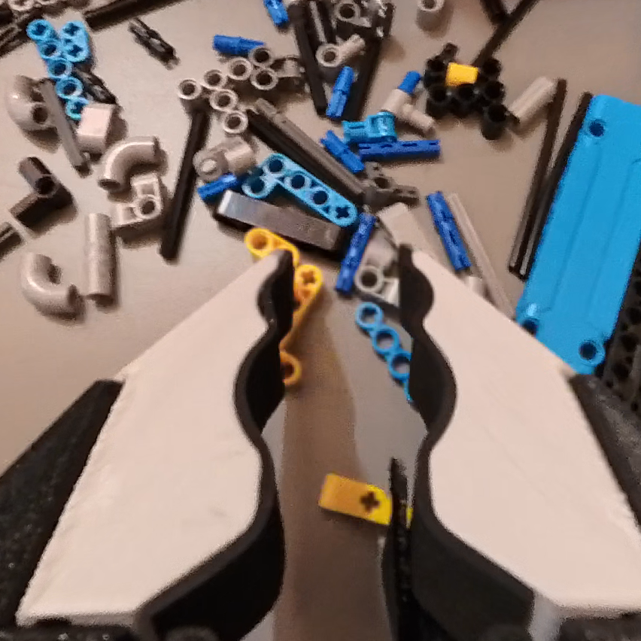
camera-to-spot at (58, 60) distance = 19cm
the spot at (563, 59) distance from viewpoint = 19cm
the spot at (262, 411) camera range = 11cm
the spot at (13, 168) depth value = 19cm
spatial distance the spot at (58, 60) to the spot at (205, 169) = 6cm
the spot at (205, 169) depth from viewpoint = 18cm
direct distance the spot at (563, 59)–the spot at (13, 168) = 17cm
